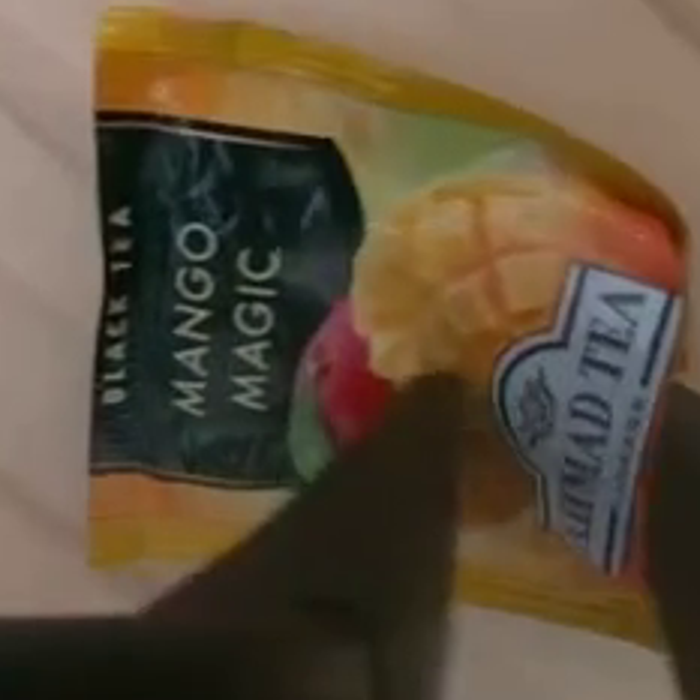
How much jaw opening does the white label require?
1.6 centimeters, roughly.
